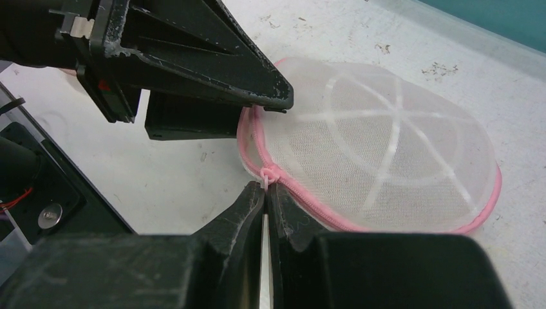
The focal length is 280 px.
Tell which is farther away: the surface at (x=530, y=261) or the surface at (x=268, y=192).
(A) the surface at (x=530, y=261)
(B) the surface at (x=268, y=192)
(A)
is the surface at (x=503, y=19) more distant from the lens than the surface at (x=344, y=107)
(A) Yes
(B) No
(A)
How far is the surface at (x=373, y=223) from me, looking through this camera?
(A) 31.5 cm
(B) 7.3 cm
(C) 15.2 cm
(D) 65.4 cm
(C)
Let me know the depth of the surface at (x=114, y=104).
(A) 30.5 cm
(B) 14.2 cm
(B)
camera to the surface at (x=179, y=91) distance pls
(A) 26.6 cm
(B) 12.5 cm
(B)
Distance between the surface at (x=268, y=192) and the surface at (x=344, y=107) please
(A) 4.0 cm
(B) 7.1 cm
(B)
